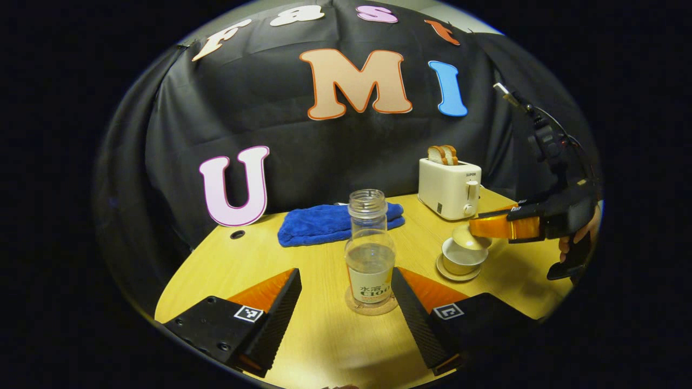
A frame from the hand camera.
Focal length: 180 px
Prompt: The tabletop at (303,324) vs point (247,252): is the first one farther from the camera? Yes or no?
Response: No

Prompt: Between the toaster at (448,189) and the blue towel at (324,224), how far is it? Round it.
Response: Roughly 33 cm.

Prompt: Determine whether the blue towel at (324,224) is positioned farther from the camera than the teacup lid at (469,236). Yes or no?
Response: Yes

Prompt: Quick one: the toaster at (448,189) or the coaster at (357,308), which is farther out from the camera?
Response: Probably the toaster.

